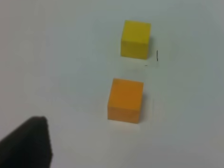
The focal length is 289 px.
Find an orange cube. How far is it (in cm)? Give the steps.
Pixel: (125, 100)
Edge pixels: (122, 121), (127, 80)
Apparent size = √((127 - 122)² + (121 - 80)²) = 41 px
Physical size ≈ 5.6 cm
Depth = focal length · physical size / apparent size = 289 · 5.6 / 41 = 39.5 cm
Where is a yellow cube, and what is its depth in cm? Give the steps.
Pixel: (136, 38)
Edge pixels: (133, 57), (137, 22)
Apparent size = √((137 - 133)² + (57 - 22)²) = 35 px
Physical size ≈ 5.5 cm
Depth = focal length · physical size / apparent size = 289 · 5.5 / 35 = 45.4 cm
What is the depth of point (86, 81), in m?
0.423
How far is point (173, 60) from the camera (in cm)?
45.8
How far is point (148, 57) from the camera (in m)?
0.457
